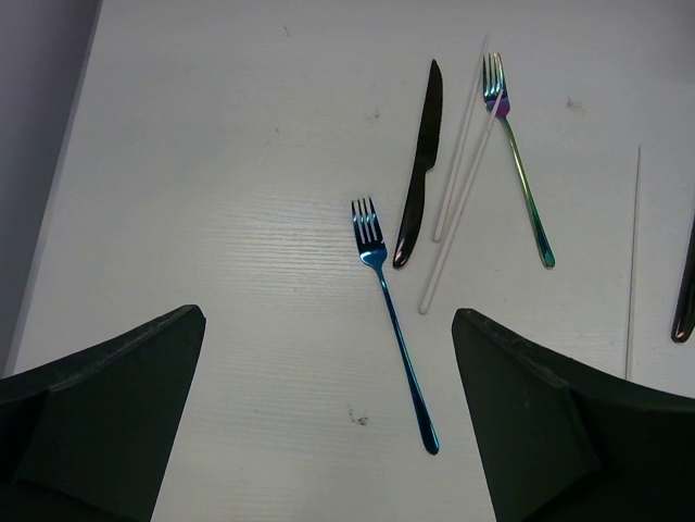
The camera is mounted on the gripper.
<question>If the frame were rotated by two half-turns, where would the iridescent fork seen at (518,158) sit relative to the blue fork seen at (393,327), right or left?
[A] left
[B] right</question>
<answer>B</answer>
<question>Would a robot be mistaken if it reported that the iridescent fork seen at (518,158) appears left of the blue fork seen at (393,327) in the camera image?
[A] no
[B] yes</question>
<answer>B</answer>
